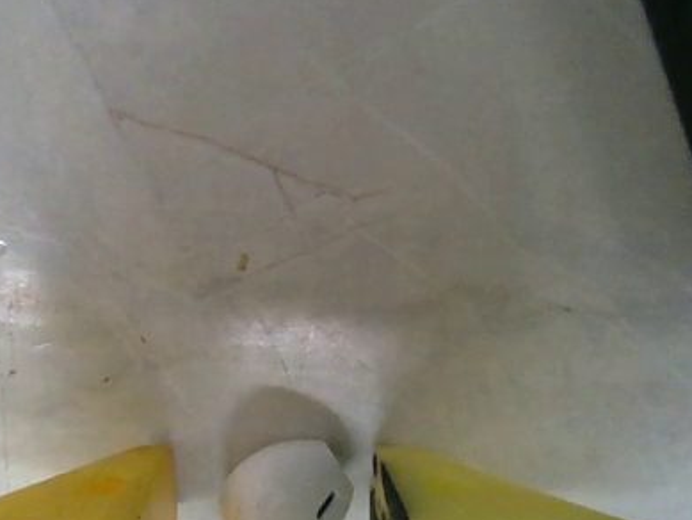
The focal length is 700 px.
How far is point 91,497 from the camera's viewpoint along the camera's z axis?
0.074 m

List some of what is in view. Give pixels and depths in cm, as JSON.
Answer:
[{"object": "white earbud", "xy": [287, 499], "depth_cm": 8.6}]

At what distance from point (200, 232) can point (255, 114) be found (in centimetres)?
1.5

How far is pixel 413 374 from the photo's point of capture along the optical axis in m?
0.086

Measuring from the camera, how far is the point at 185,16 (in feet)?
0.205

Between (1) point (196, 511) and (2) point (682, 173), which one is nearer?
(2) point (682, 173)

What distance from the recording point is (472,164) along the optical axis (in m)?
0.073

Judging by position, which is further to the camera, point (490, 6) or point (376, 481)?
point (376, 481)

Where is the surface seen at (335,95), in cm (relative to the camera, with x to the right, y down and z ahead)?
(-0.1, -1.6, 6.8)

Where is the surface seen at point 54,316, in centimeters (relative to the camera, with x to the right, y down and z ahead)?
(-3.4, 0.7, 7.9)

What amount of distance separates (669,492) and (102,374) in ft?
0.248

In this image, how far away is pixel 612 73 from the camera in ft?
0.225

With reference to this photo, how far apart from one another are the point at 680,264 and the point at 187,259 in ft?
0.176

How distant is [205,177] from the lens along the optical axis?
7.1cm

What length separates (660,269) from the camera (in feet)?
0.264

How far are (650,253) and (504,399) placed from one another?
0.080 feet

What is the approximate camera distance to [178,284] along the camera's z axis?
0.255 ft
